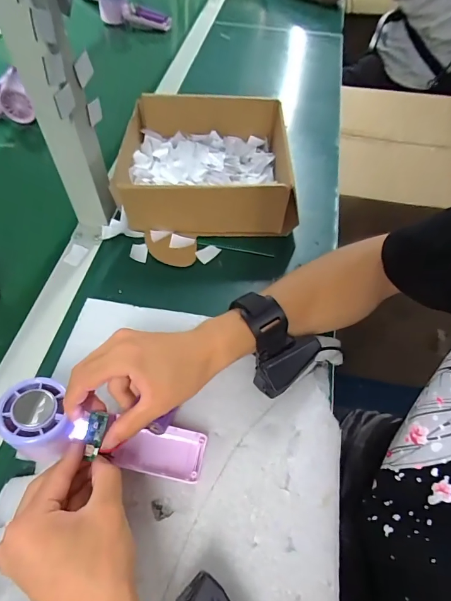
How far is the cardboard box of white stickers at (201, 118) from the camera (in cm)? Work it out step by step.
Opposite edges: (110, 180), (294, 179)
Real span ≈ 25.4 cm
Span in the image = √((294 - 110)² + (180 - 179)²) = 184 px
Focal length ≈ 360 px
Depth = focal length × real span / span in the image = 360 × 25.4 / 184 = 49.7 cm
